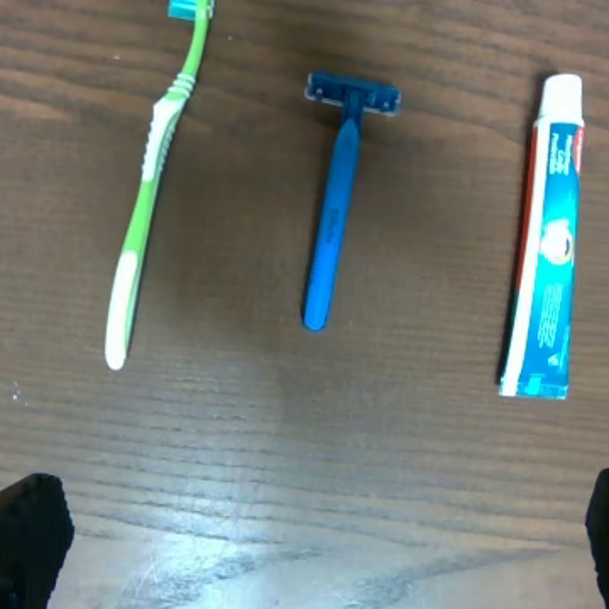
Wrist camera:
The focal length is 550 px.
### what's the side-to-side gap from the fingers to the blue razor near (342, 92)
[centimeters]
The off-center distance of the blue razor near (342, 92) from the gripper centerline is 1.2cm right.

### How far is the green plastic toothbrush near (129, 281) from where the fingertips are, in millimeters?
The green plastic toothbrush near (129, 281) lies roughly 160mm from the fingertips.

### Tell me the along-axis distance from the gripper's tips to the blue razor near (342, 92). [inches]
Moving straight along its axis, the tool tip reaches the level of the blue razor near (342, 92) after 7.5in.

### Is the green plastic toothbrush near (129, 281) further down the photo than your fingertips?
No.

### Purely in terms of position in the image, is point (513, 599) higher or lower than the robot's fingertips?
In the image, point (513, 599) appears lower than the robot's fingertips.

